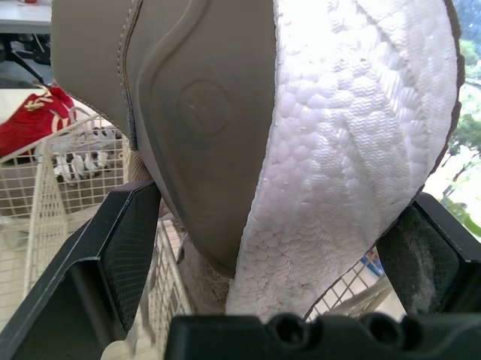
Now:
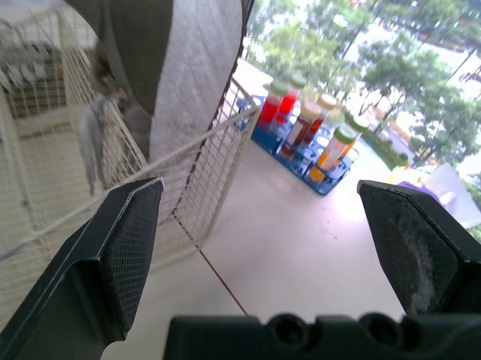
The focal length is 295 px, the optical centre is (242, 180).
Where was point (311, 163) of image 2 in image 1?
hidden
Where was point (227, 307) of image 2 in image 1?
out of view
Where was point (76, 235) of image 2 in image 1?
on the gripper
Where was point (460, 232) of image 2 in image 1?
on the gripper
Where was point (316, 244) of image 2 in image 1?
out of view
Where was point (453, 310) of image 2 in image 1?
on the gripper
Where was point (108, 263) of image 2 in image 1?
on the gripper
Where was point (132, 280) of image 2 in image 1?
on the gripper
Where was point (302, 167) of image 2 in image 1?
hidden
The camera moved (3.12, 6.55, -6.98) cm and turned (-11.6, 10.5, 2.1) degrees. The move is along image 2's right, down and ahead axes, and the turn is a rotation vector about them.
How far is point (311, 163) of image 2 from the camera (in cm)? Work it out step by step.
In image 1: hidden, so can't triangulate
Depth by eye ≈ 49.1 cm
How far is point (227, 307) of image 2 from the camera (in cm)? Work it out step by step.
In image 1: out of view, so can't triangulate
Depth by eye ≈ 31.0 cm
